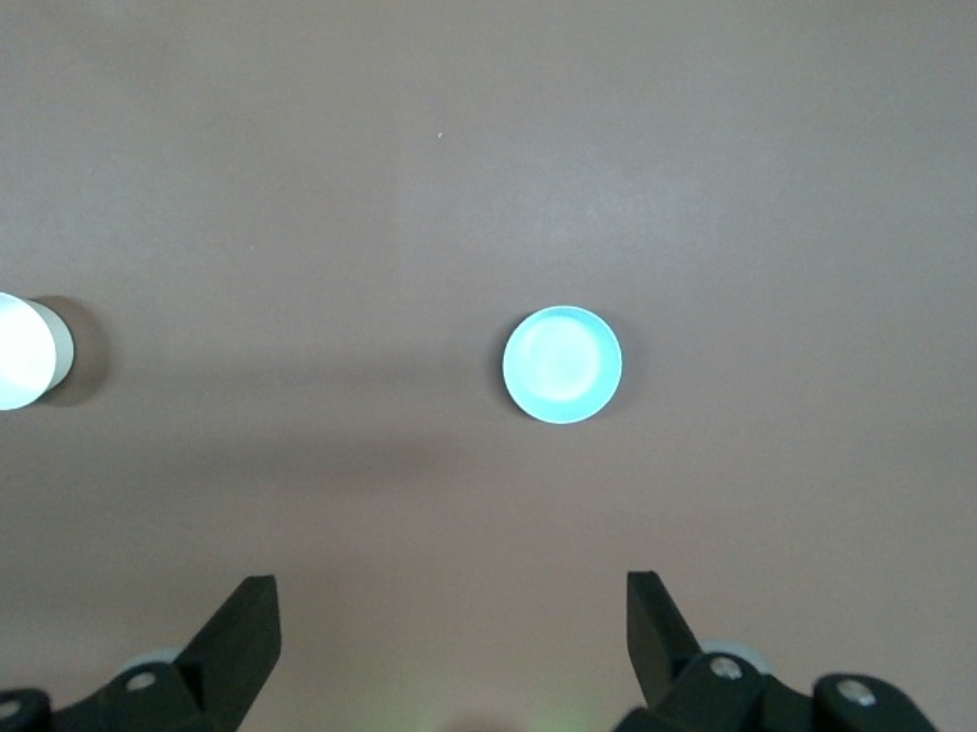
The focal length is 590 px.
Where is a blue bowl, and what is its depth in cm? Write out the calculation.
Pixel: (561, 359)
Edges: (503, 365), (622, 365)
Apparent size = 622 - 503 = 119 px
Real size ≈ 12.1 cm
Distance = focal length × real size / apparent size = 590 × 12.1 / 119 = 60.0 cm
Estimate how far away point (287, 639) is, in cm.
68.5
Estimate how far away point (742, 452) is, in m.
0.650
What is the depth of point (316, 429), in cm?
64.6
